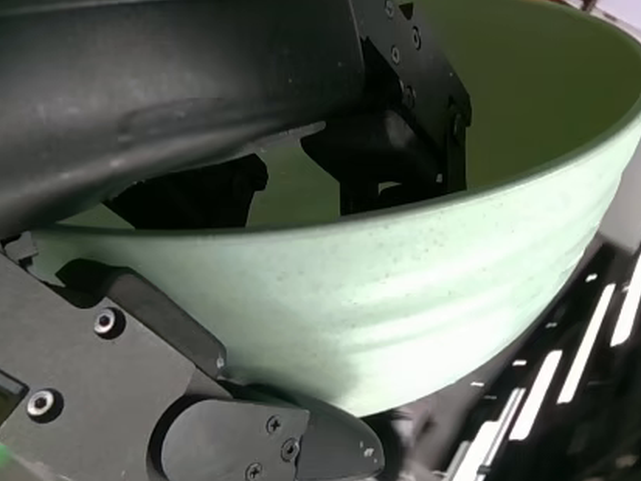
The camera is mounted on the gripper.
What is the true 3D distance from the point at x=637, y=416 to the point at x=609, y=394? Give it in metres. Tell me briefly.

Somewhere around 0.39 meters.

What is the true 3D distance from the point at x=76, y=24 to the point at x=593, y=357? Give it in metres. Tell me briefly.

Somewhere around 5.74 meters.

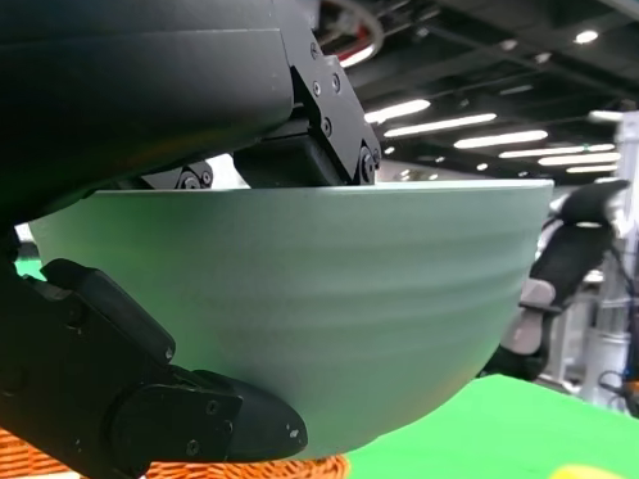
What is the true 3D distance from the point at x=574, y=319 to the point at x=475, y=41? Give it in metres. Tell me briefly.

Somewhere around 2.97 meters.

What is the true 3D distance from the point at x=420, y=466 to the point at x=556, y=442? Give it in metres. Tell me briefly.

Somewhere around 0.20 meters.

